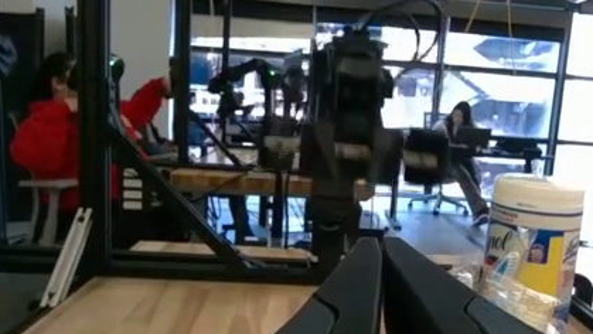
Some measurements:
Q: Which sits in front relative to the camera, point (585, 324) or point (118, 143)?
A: point (585, 324)
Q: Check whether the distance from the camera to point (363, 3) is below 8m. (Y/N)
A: Y
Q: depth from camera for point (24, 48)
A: 3.53m
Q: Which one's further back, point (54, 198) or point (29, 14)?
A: point (29, 14)
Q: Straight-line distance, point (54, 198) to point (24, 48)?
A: 1.90m
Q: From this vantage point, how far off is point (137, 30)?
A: 3.60m
